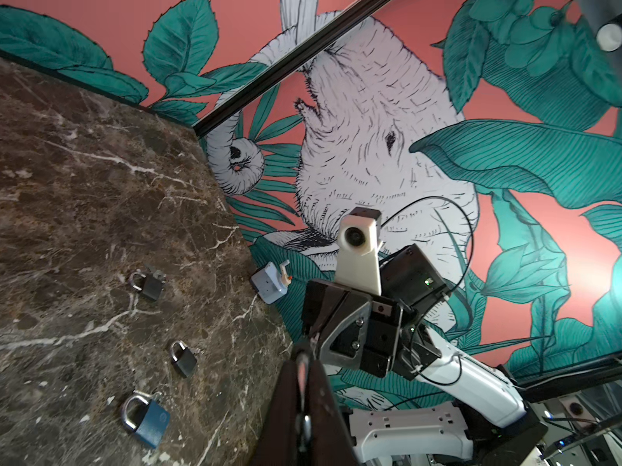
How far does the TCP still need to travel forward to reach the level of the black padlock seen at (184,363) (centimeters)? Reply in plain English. The axial distance from the jaws to the black padlock seen at (184,363) is 20.9 centimeters.
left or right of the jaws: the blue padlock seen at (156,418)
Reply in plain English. To bring the tool in line with the blue padlock seen at (156,418), nudge it left.
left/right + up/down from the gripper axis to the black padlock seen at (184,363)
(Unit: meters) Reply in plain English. To center the black padlock seen at (184,363) on the tool axis, the gripper moves 0.172 meters to the left and 0.267 meters down.
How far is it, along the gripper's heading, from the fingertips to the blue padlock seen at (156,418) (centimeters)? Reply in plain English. The approach-axis offset between the TCP and the blue padlock seen at (156,418) is 13.2 centimeters.
